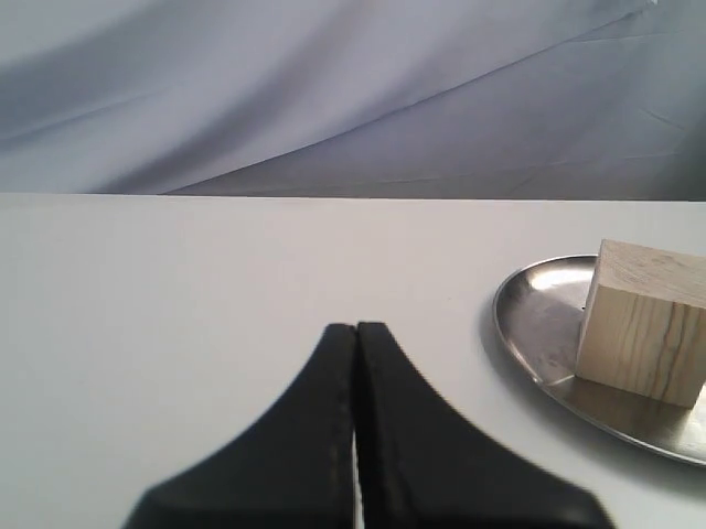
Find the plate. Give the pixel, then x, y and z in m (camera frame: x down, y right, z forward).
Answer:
(541, 332), at (0.075, 0.155, 0.446)

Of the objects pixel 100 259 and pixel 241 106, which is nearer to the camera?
pixel 100 259

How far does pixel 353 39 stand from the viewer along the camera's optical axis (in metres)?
0.93

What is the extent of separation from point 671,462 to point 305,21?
0.81m

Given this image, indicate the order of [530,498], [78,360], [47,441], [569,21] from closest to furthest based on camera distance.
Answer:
1. [530,498]
2. [47,441]
3. [78,360]
4. [569,21]

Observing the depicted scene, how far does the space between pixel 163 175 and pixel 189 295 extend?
61.9 centimetres

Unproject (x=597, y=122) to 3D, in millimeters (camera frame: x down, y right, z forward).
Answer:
(-220, 461, 1026)

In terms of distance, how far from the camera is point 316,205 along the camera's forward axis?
26.06 inches

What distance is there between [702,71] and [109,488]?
44.36 inches

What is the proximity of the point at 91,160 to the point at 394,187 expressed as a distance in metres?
0.58

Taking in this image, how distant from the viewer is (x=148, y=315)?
465 millimetres

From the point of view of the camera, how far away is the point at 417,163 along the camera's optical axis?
1.05 m

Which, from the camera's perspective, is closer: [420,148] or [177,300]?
[177,300]

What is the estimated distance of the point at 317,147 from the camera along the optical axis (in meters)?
1.03

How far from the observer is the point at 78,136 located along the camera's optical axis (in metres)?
1.00

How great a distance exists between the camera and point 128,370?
406 mm

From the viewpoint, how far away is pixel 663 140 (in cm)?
105.0

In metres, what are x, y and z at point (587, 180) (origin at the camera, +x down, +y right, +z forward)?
(-0.118, 0.464, 1.073)
